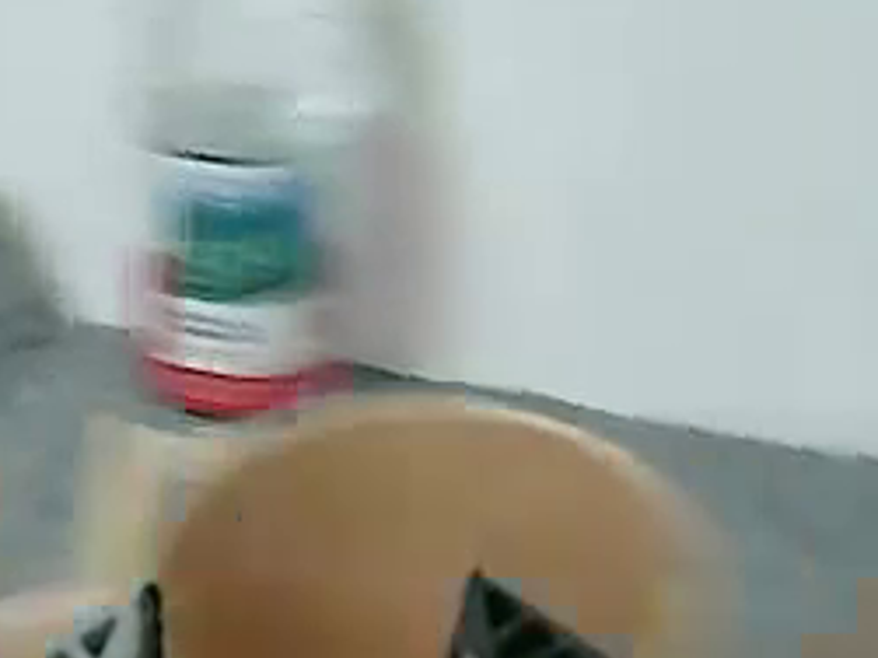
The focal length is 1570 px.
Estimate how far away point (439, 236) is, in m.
0.53
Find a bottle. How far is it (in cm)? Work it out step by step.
Pixel: (253, 82)
Endpoints: (141, 77), (361, 83)
Apparent span = √((361 − 141)² + (83 − 77)²) = 220 px
Physical span ≈ 6.2 cm
Distance from the camera = focal length × physical span ÷ apparent span = 1570 × 6.2 ÷ 220 = 44.2 cm
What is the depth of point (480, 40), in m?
0.49
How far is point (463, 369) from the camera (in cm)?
55.3
